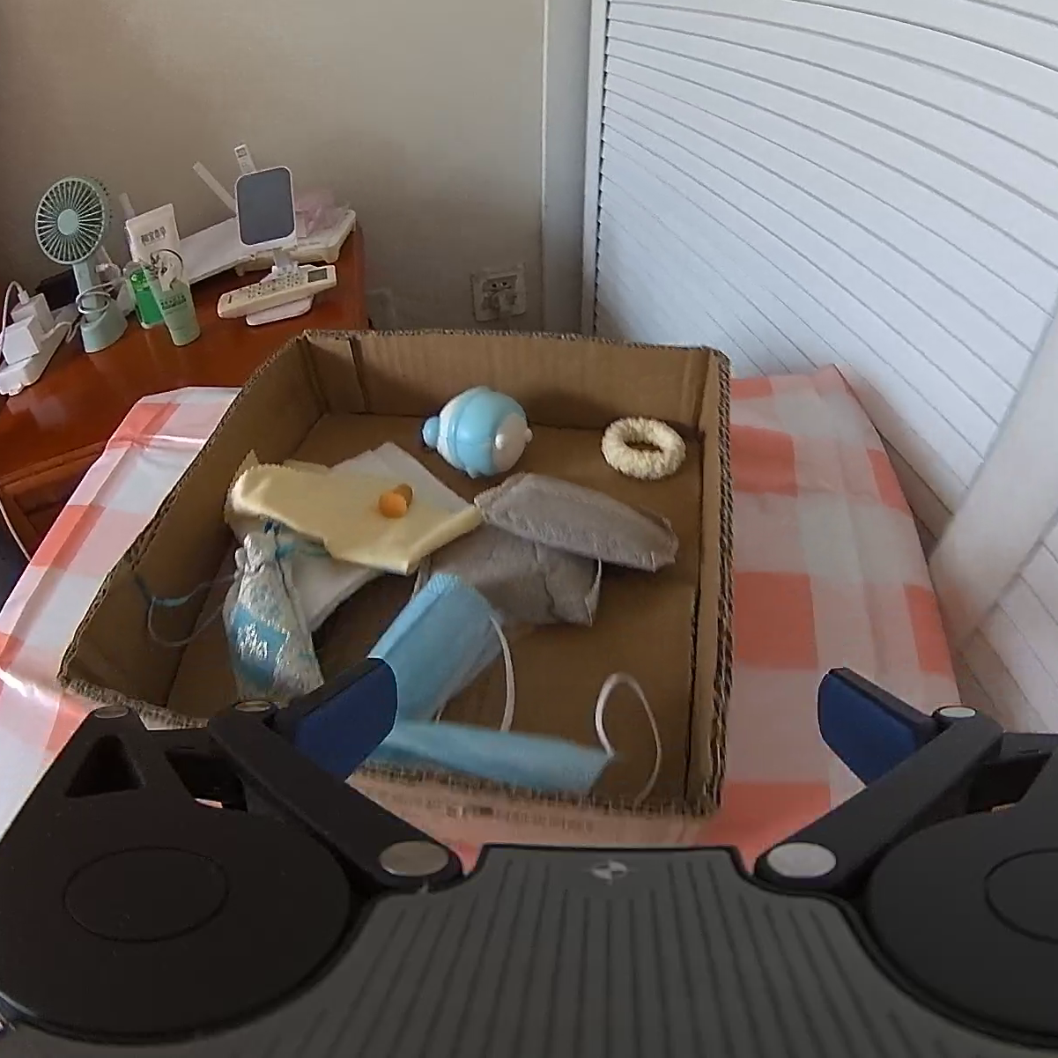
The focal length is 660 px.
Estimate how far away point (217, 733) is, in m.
0.08
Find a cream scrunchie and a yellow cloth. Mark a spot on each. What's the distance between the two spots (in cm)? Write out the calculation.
Cream scrunchie: at (658, 463), depth ≈ 34.0 cm
Yellow cloth: at (325, 506), depth ≈ 27.4 cm
Difference in the image plane ≈ 15.4 cm
Depth difference = 34.0 - 27.4 = 6.6 cm
Straight-line distance = √(difference in the image plane² + depth difference²) = √(15.4² + 6.6²) = 16.8 cm
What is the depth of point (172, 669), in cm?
24.8
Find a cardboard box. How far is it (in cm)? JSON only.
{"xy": [335, 395], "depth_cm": 37.1}
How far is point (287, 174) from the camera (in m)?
0.54
